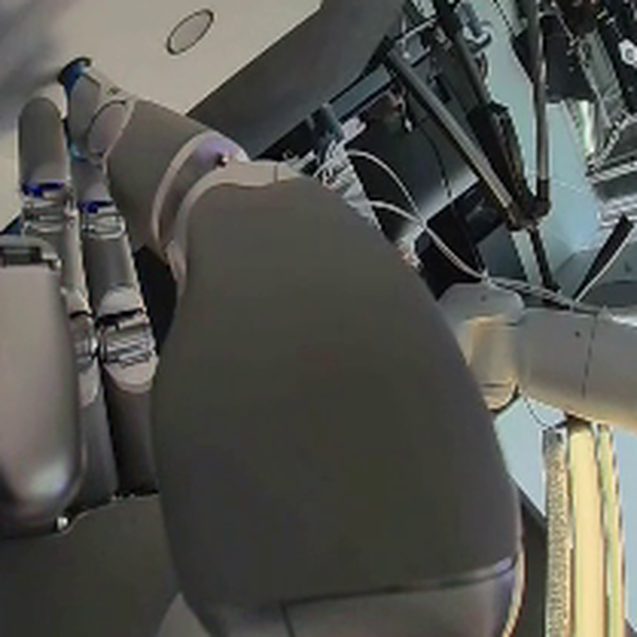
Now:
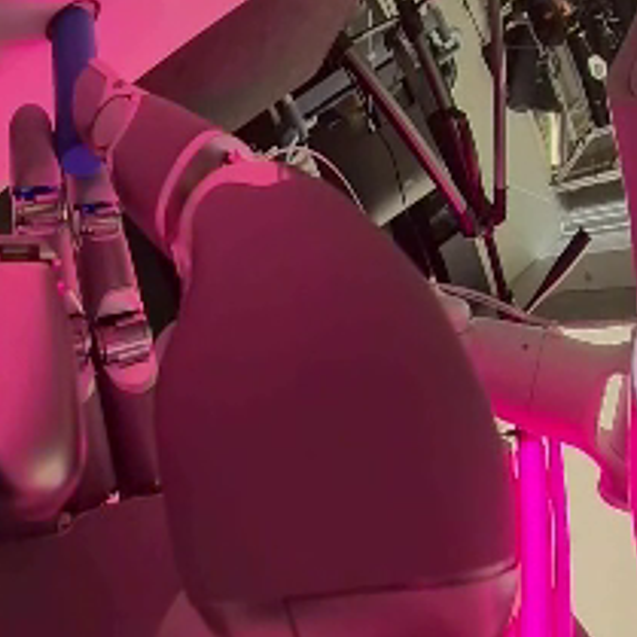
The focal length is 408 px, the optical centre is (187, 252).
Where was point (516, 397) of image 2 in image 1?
[570, 384]
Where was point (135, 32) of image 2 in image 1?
[231, 39]
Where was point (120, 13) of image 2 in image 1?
[225, 23]
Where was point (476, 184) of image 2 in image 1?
[519, 176]
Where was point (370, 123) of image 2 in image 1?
[406, 122]
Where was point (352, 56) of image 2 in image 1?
[393, 57]
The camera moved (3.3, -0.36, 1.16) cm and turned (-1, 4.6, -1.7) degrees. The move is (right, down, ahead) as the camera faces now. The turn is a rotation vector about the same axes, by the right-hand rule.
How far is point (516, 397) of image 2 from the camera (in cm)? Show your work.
Match in image 1: (570, 384)
Lens distortion: too large to triangulate
Estimated depth ≈ 34.3 cm
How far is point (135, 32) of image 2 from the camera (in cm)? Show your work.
Match in image 1: (231, 39)
Lens distortion: too large to triangulate
Estimated depth ≈ 18.4 cm
